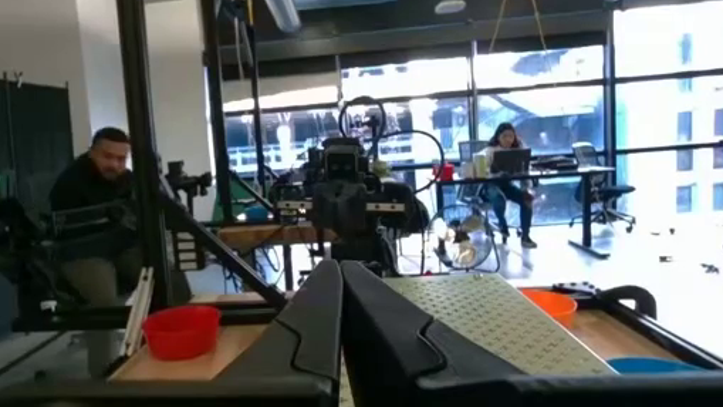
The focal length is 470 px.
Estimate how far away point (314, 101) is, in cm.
456.1
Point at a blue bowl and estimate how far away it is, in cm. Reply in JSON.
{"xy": [637, 363], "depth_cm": 46.6}
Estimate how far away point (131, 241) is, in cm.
84.9
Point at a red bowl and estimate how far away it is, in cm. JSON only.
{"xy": [188, 343], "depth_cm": 66.2}
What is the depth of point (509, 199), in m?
4.13
